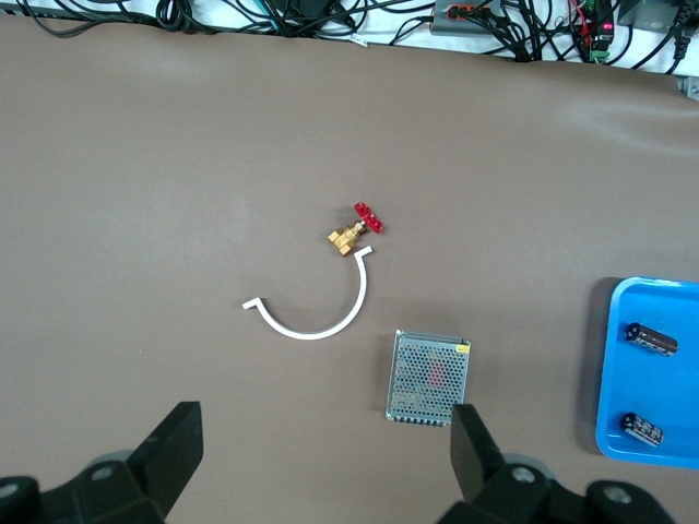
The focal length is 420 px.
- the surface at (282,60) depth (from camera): 24.4 in.
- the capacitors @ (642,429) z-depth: 23.5 in.
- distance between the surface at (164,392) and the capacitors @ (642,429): 27.1 in.
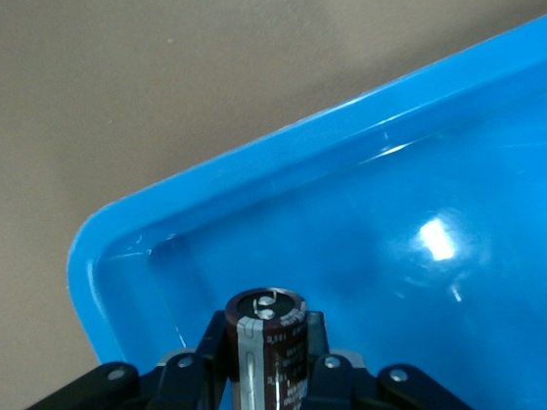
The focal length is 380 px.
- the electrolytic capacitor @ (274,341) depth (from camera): 4.8 in.
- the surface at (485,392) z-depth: 6.8 in.
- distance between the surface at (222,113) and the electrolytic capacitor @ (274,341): 4.2 in.
